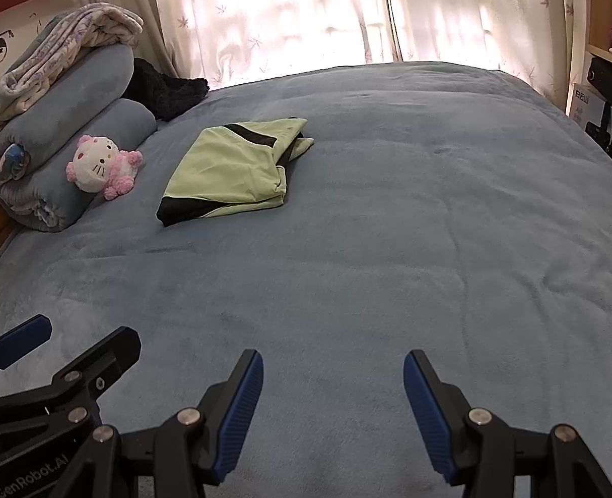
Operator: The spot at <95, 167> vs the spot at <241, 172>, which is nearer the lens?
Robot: the spot at <241, 172>
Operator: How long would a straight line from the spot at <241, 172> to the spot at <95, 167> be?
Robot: 481 mm
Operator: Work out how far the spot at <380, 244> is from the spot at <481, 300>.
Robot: 149 mm
